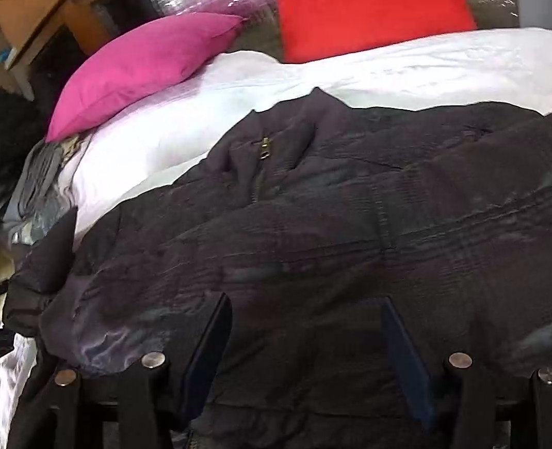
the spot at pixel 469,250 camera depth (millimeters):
146
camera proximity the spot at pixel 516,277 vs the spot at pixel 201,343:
spot at pixel 201,343
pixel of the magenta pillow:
143,66
